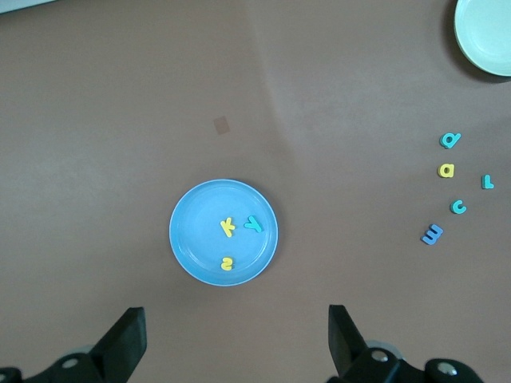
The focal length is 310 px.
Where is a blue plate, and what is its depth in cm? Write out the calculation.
Location: (220, 254)
Edge pixels: (169, 232), (277, 232)
Size in pixels = 277 - 169 = 108 px
Real size ~ 19.6 cm
Depth = focal length * real size / size in pixels = 310 * 19.6 / 108 = 56.3 cm
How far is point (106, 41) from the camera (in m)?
0.556
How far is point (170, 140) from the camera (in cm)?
57.1
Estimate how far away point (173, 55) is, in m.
0.555
